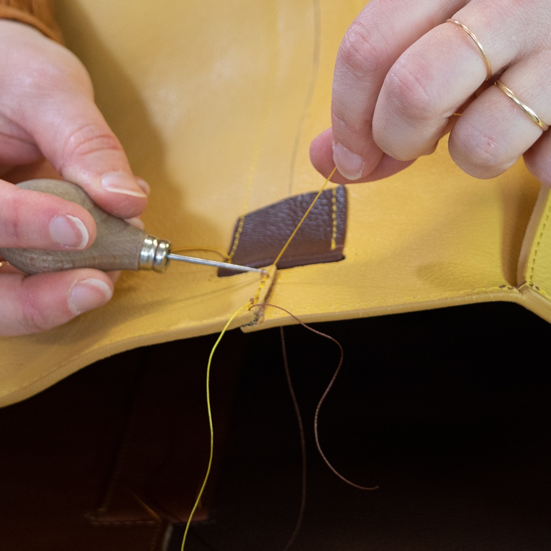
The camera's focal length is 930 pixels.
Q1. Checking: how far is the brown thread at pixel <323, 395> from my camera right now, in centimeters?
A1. It's about 35.9 centimeters away.

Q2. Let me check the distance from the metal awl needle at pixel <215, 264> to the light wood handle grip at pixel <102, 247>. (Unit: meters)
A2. Best guess: 0.039 meters.

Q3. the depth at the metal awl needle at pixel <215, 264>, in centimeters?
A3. It's roughly 31.9 centimeters from the lens.

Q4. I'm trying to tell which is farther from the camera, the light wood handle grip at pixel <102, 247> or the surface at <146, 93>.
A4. The surface at <146, 93> sits farther back.

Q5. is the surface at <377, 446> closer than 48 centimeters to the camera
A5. yes

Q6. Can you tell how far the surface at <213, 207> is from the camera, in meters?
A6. Roughly 0.365 meters from the viewpoint.

